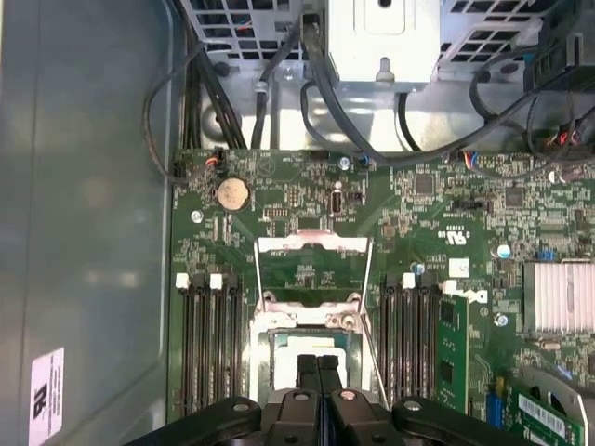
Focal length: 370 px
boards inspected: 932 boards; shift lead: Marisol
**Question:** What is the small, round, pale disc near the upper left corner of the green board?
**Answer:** It looks like a coin cell battery.

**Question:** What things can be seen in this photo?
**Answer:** A circuit board, cables, memory slots, a processor socket, a heatsink, a metal case and a black gripper.

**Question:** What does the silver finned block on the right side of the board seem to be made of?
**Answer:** Metal, probably aluminium.

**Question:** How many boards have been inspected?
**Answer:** 932 boards have been inspected.

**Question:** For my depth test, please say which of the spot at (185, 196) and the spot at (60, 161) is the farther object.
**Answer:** the spot at (185, 196)

